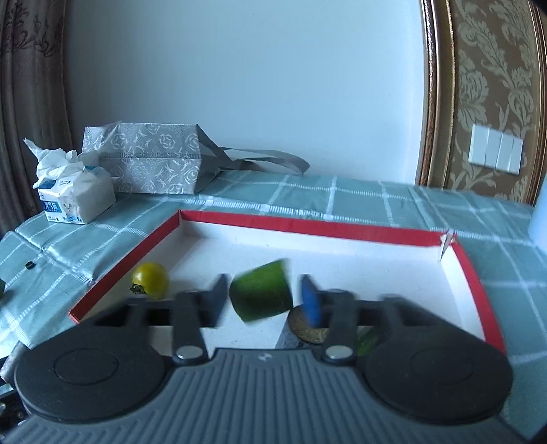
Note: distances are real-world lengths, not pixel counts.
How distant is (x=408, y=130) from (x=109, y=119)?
3.145 ft

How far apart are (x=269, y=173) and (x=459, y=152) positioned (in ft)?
1.431

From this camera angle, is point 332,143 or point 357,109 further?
point 332,143

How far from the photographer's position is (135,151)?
41.1 cm

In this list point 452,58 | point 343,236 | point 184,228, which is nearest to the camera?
point 343,236

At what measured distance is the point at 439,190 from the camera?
42.8cm

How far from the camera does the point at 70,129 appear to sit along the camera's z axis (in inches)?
32.25

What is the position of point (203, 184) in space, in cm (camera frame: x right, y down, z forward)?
(-10.3, -5.6, 42.5)

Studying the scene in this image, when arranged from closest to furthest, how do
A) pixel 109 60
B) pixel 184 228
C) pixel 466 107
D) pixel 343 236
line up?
pixel 343 236, pixel 184 228, pixel 466 107, pixel 109 60

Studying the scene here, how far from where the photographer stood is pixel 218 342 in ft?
0.557

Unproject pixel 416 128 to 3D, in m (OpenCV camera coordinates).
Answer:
(0.348, -0.202, 0.481)

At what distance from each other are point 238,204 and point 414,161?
41.8 cm

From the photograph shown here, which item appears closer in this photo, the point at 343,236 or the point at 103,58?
the point at 343,236

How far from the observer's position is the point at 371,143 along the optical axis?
0.571 meters

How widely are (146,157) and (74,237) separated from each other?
0.620ft

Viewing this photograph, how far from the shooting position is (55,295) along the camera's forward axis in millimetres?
200

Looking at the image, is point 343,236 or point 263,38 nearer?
point 343,236

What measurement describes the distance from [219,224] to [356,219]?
181 mm

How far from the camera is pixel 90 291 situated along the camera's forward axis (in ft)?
0.557

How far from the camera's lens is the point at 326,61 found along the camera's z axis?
51.4 cm

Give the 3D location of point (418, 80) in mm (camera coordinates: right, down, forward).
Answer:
(345, -306, 430)

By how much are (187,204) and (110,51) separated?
2.450 ft

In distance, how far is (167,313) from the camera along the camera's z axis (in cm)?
8.0
